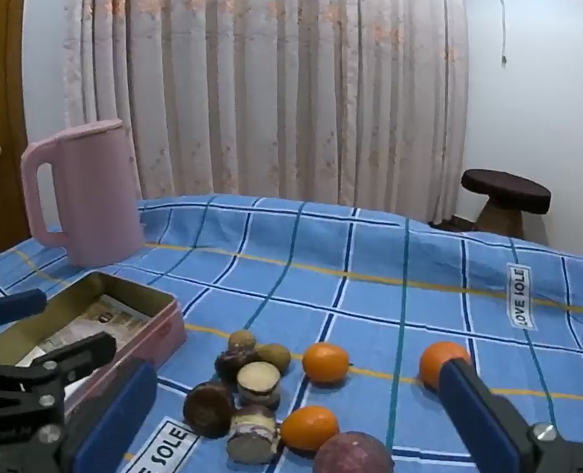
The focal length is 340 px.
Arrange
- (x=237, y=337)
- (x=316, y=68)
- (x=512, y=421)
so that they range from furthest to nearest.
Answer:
(x=316, y=68) → (x=237, y=337) → (x=512, y=421)

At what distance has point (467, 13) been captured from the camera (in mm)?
1889

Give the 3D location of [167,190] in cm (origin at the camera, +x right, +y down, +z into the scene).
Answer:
(-43.1, -16.7, 112.1)

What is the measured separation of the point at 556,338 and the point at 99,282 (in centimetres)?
55.8

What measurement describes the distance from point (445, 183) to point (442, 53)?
3.107ft

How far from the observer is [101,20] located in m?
0.770

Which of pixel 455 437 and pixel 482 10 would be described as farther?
pixel 482 10

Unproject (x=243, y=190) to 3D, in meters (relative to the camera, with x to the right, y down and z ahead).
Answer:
(-0.204, -0.196, 1.421)

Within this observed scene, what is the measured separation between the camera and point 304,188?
1.566 m

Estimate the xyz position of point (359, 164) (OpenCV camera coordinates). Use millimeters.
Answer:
(347, -373, 1694)

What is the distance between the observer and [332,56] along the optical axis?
1320 mm

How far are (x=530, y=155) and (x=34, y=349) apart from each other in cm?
272.0

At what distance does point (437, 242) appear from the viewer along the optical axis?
405mm

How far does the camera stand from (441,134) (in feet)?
6.828

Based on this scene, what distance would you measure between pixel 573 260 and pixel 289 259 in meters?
0.407

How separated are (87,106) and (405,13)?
5.695 feet

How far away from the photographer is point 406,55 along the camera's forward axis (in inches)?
67.54

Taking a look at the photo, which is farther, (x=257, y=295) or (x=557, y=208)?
(x=557, y=208)

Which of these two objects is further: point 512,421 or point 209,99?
point 209,99

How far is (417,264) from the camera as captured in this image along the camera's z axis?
406mm

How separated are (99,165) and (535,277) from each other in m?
0.612

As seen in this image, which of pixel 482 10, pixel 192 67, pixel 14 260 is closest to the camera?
pixel 14 260

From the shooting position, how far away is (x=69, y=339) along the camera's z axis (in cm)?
30.5
